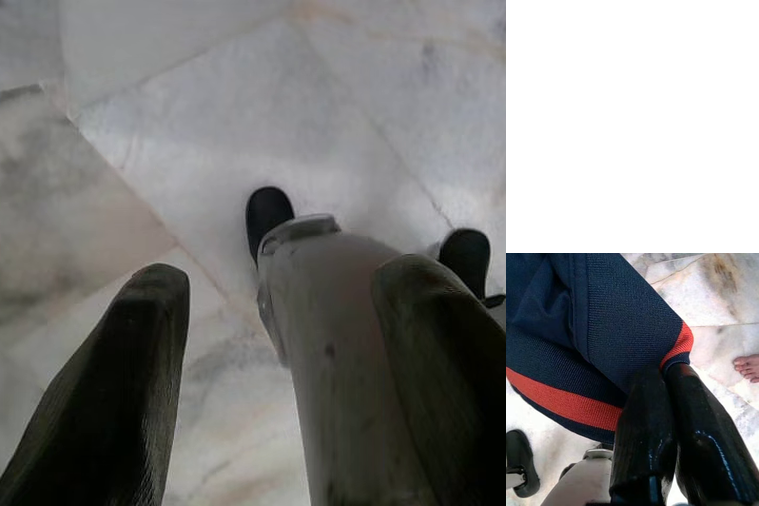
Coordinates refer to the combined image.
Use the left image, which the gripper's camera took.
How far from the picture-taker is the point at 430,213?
0.624m

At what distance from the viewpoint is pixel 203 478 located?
2.212 ft

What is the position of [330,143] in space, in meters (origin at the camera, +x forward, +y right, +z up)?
(0.606, 0.109, 0.154)

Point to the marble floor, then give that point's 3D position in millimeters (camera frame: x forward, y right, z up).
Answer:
(229, 116), at (597, -33, 190)

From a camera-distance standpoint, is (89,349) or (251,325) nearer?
(89,349)

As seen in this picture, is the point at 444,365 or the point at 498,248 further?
the point at 498,248

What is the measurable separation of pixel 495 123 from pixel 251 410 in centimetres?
55.5

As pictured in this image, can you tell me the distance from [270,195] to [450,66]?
310 mm

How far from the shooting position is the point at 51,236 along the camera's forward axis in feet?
2.030

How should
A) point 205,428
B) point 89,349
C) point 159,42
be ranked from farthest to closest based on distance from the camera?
point 205,428
point 159,42
point 89,349

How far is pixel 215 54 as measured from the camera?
1.920 feet

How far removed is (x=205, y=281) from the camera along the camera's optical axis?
2.066ft

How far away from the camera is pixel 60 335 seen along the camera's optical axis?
0.639m

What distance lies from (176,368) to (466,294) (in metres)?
0.057

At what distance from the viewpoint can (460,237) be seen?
24.55 inches

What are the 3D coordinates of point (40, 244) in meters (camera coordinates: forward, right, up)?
(0.620, -0.309, 0.011)

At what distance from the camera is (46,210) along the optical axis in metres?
0.613

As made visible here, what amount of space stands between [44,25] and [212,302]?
445 millimetres
